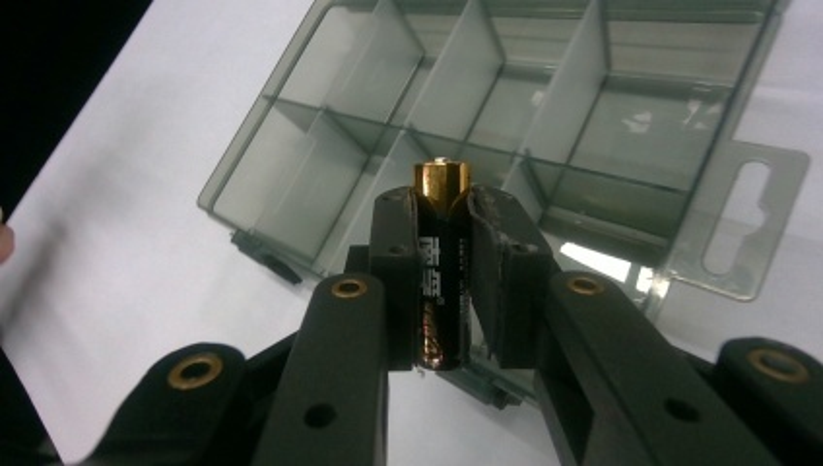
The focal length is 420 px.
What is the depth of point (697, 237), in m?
0.106
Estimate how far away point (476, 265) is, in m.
0.089
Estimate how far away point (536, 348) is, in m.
0.079
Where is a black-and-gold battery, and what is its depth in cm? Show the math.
Location: (441, 175)
Edge pixels: (441, 160), (441, 369)
Span in the image = 369 − 160 = 209 px
Actual span ≈ 4.7 cm
Distance = focal length × actual span / span in the image = 420 × 4.7 / 209 = 9.4 cm
